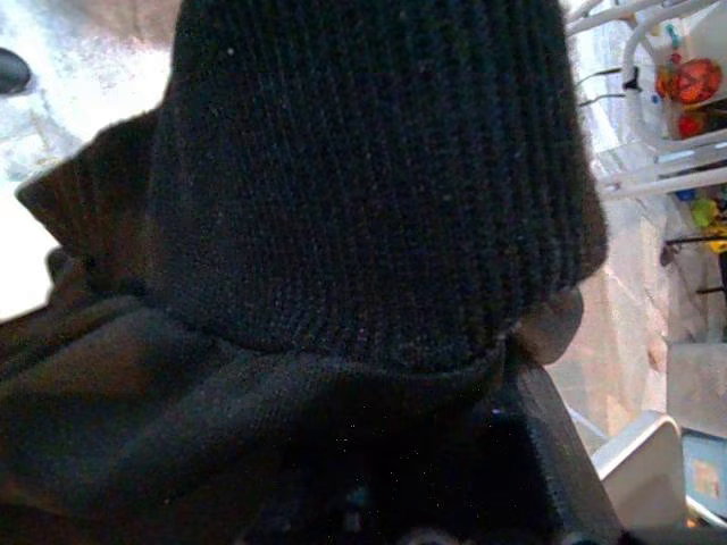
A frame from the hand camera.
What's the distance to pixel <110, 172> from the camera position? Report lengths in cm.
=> Approximately 11.2 cm.
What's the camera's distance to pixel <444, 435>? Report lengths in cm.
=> Approximately 6.0 cm.
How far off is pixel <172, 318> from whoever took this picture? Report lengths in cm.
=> Approximately 7.4 cm.
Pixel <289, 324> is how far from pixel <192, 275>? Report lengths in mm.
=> Approximately 21 mm.
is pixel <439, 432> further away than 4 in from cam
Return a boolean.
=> False
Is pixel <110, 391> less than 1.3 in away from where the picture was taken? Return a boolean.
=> False
